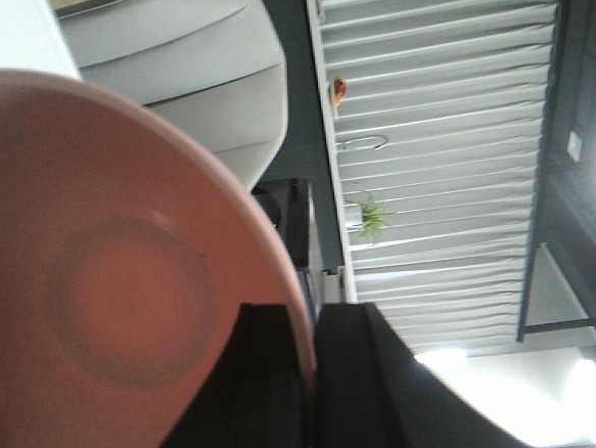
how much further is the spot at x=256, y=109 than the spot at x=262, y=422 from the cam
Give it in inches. 40.7
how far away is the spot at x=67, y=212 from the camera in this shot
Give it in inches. 6.5
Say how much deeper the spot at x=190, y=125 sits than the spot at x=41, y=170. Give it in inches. 36.4
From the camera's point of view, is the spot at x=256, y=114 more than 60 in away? No
